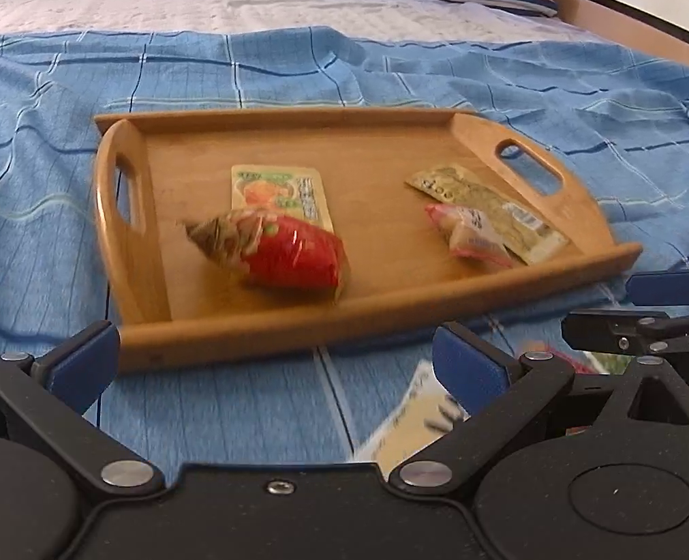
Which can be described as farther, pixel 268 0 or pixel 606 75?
pixel 268 0

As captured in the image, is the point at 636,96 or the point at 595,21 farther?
the point at 595,21

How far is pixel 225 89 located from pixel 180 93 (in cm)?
5.2

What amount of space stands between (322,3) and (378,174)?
0.778 meters

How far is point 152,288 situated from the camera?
246 mm

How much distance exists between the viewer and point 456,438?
0.075 metres

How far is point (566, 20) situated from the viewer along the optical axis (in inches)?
53.33

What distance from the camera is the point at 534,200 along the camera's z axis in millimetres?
401

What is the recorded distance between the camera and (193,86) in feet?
1.594

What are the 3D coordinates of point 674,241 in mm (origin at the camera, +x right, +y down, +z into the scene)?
(291, -21, 378)

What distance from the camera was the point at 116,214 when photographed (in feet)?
0.841

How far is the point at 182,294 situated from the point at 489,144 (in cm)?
32.3

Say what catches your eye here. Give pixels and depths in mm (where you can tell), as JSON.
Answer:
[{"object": "wooden tray", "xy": [392, 155], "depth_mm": 423}, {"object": "green-and-gold packet", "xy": [283, 193], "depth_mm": 343}, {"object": "small pink packet", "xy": [467, 234], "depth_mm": 306}, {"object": "gold packet", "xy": [495, 210]}, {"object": "white packet", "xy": [413, 418], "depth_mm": 207}, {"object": "red snack bag", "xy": [290, 254], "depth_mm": 242}]

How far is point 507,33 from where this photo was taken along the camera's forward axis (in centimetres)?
100.9

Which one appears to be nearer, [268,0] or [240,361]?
[240,361]

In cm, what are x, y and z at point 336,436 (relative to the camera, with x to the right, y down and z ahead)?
(-0.2, 6.9, 21.8)

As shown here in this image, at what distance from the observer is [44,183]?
289mm

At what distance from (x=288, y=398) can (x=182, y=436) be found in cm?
5.2
